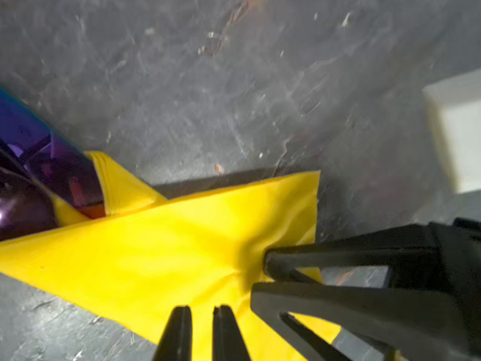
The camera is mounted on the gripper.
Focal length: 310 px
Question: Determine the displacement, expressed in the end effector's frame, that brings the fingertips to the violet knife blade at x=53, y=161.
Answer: left 57 mm, up 27 mm, forward 48 mm

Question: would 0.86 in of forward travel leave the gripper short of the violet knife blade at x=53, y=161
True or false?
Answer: true

